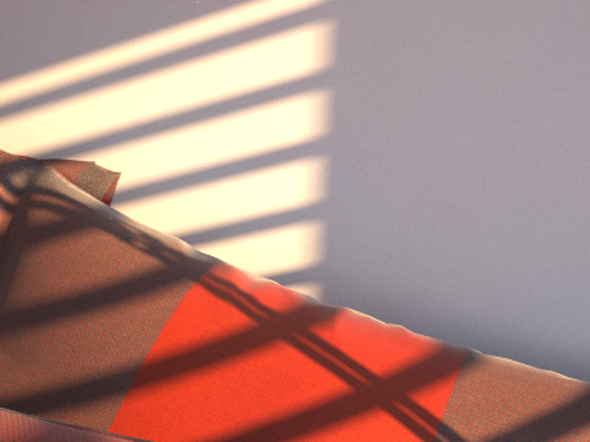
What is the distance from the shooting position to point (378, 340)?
3.55ft

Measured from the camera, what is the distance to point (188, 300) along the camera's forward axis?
1.10 meters

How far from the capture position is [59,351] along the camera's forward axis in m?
1.08

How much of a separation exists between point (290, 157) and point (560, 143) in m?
0.30

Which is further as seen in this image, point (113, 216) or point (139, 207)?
point (139, 207)

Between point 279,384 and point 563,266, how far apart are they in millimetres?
334

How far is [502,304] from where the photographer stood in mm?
1229

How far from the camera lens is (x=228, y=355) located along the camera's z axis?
1051 millimetres

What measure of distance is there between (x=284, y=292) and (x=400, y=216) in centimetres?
19

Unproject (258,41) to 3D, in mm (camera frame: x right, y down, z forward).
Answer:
(-38, -188, 1294)

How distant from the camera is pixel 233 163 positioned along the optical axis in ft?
4.40

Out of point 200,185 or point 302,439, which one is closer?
point 302,439

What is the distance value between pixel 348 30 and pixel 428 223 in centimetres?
21

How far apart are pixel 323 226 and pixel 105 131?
0.29 metres

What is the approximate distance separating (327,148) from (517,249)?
0.75 ft

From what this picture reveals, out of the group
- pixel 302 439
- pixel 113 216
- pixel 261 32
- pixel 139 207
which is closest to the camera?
pixel 302 439

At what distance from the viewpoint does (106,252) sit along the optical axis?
115 cm

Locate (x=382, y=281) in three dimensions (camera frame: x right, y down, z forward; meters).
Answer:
(0.09, 0.06, 1.29)

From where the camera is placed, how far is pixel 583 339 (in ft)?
3.92

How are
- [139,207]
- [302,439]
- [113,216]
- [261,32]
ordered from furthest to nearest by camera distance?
[139,207], [261,32], [113,216], [302,439]

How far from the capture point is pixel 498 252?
1219 mm

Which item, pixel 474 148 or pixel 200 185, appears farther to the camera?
pixel 200 185

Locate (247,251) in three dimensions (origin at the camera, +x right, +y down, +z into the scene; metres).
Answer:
(-0.05, 0.03, 1.36)
